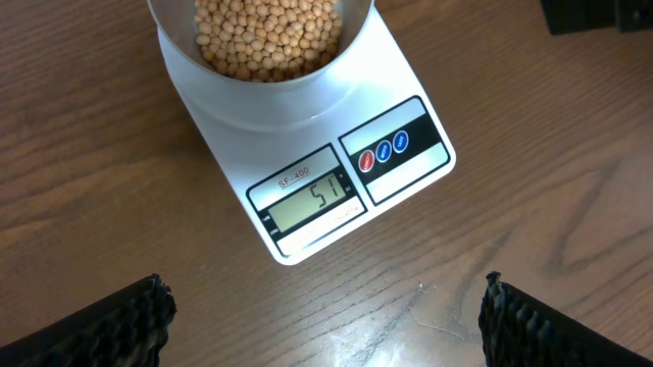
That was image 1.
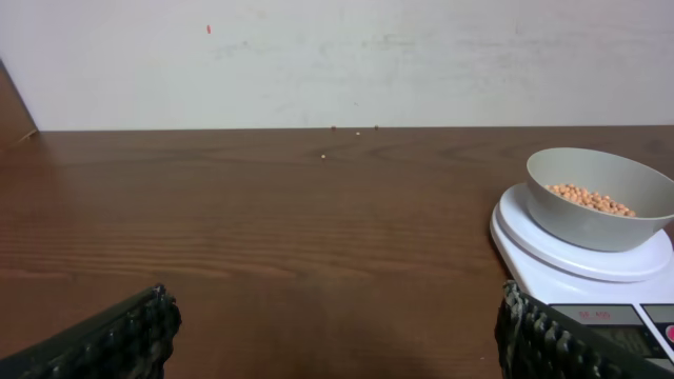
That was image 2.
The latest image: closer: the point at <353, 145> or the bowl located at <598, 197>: the bowl located at <598, 197>
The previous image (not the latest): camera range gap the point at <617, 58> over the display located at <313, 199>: 5 cm
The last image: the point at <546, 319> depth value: 8 cm
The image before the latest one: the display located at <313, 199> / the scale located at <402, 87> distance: 10 cm
